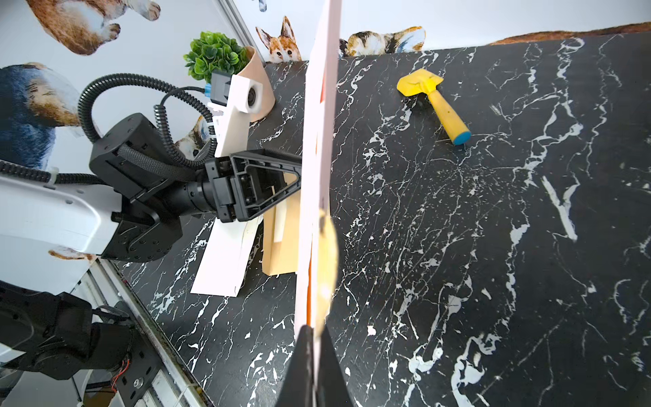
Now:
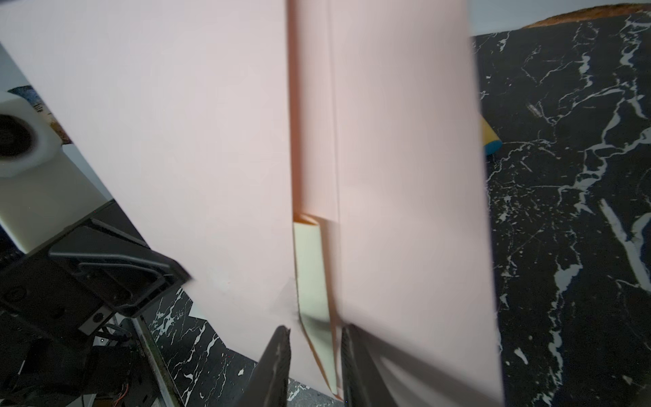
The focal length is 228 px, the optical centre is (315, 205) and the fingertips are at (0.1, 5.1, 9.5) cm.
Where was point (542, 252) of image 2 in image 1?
[501, 217]
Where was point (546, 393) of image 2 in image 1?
[504, 318]
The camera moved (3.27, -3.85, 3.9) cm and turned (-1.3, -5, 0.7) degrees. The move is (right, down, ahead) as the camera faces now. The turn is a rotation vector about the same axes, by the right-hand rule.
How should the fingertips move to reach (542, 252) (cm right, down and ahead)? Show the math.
In image 1: (501, 217)
Lens distortion: small
With the camera's turn undone = (501, 217) rotated by (1.3, 5, -0.7) degrees = (537, 210)
Parallax in y = 210 − 252 = -42 px
Pixels from centre = 210 − 205 = 5 px
Depth = (focal length × move down − pixels from centre × move ahead) ÷ parallax = (228 × (-3.85) − 5 × 3.9) ÷ (-42) = (-877.8 − 19.5) ÷ (-42) = -897.3 ÷ (-42) = 21.4 cm
Right of the camera ≈ 21.4 cm
Down from the camera ≈ 4.1 cm
From the fingertips = (right, down, depth) − fingertips = (21.4, 4.1, 21.4) − (0.1, 5.1, 9.5) = (21.3, -1.0, 11.9) cm
Between the fingers? no
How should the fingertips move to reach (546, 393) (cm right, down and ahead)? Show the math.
In image 1: (504, 318)
Lens distortion: small
With the camera's turn undone = (504, 318) rotated by (1.3, 5, -0.7) degrees = (539, 318)
Parallax in y = 318 − 393 = -75 px
Pixels from centre = 318 − 205 = 113 px
Depth = (focal length × move down − pixels from centre × move ahead) ÷ parallax = (228 × (-3.85) − 113 × 3.9) ÷ (-75) = (-877.8 − 440.7) ÷ (-75) = -1318.5 ÷ (-75) = 17.6 cm
Right of the camera ≈ 17.9 cm
Down from the camera ≈ 13.5 cm
From the fingertips = (right, down, depth) − fingertips = (17.9, 13.5, 17.6) − (0.1, 5.1, 9.5) = (17.8, 8.4, 8.1) cm
Between the fingers? no
